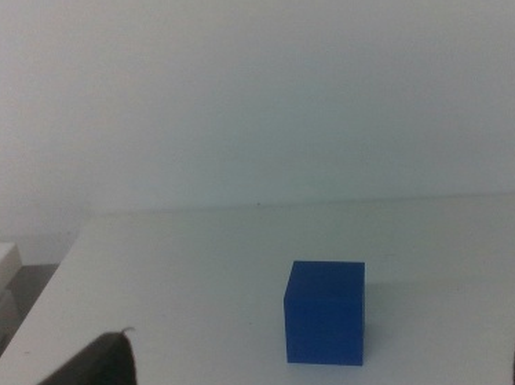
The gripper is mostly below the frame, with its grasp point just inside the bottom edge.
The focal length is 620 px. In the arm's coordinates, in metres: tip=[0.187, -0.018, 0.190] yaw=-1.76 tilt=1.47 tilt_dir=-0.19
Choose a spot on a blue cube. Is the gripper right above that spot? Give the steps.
Blue cube: pixel (324, 314)
Going straight down, the gripper lands: below the image
Offset right in the image ≈ 0.008 m
Offset up in the image ≈ 0.233 m
Image right, in the arm's axes = (cos(yaw), sin(yaw)) = (cos(-1.76), sin(-1.76)) = (-0.188, -0.982)
Image up, in the arm's axes = (-sin(yaw), cos(yaw)) = (0.982, -0.188)
Move = offset right · image right + offset up · image up = 0.008 · (-0.188, -0.982) + 0.233 · (0.982, -0.188) = (0.227, -0.052) m
New position = tip + move = (0.187, -0.018) + (0.227, -0.052) = (0.414, -0.070) m
Distance to move = √(0.227² + (-0.052)²) = 0.233 m
Lined up (within 0.02 m)? 0.233 ≥ 0.02, so no
